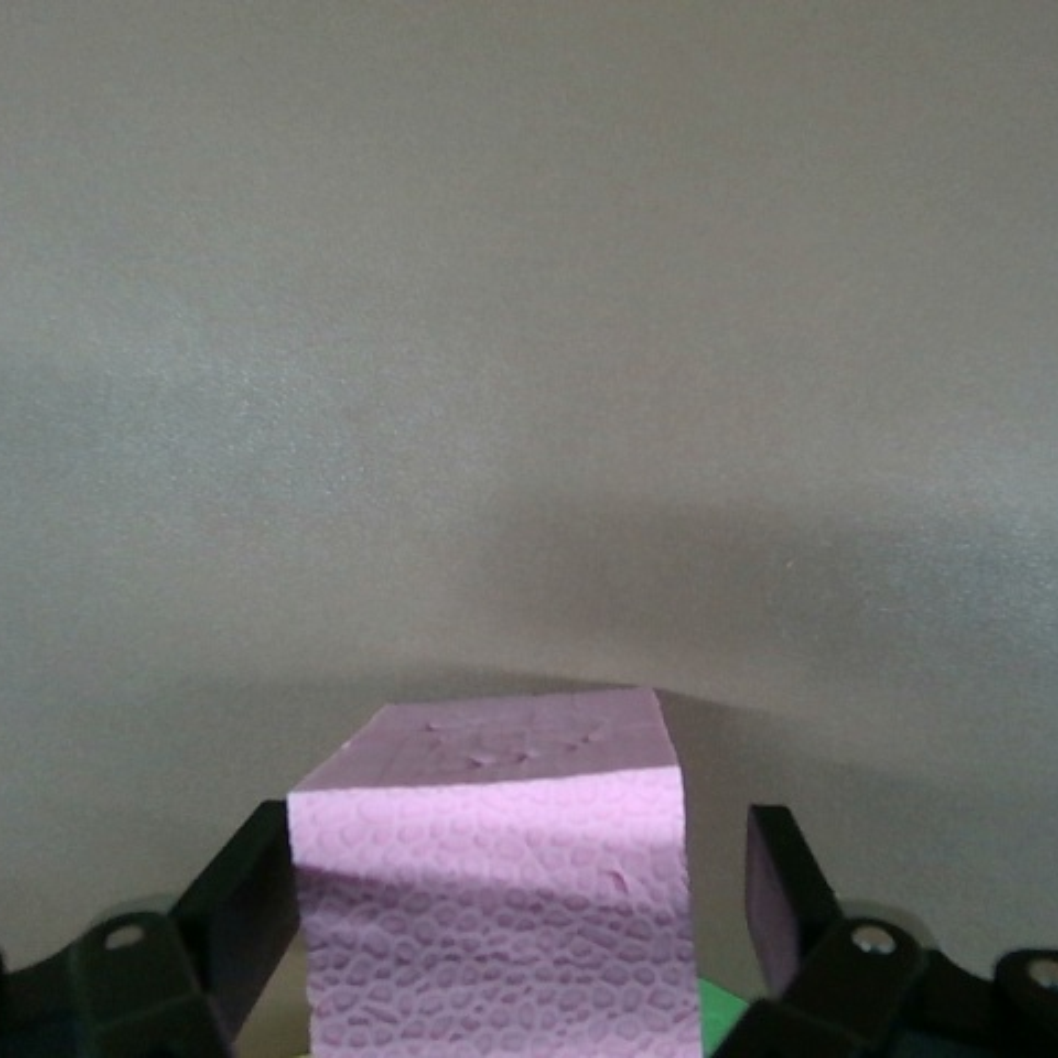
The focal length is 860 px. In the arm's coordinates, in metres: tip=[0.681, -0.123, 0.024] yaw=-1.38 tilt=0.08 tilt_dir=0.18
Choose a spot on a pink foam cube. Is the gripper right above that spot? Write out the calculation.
Pink foam cube: pixel (494, 882)
Going straight down, the gripper lands at: (524, 861)
Offset right in the picture ~ -0.002 m
Offset up in the picture ~ 0.011 m (measured in the arm's xy plane; from this camera angle, the point appears below the landing spot)
Picture right, in the arm's axes = (cos(yaw), sin(yaw)) = (cos(-1.38), sin(-1.38)) = (0.190, -0.982)
Picture up, in the arm's axes = (-sin(yaw), cos(yaw)) = (0.982, 0.190)
Move = offset right * picture right + offset up * picture up = -0.002 * (0.190, -0.982) + 0.011 * (0.982, 0.190) = (0.010, 0.004) m
New position = tip + move = (0.681, -0.123) + (0.010, 0.004) = (0.691, -0.119) m
Length of the move = sqrt(0.010**2 + 0.004**2) = 0.011 m
Lined up (within 0.02 m)? 0.011 < 0.02, so yes
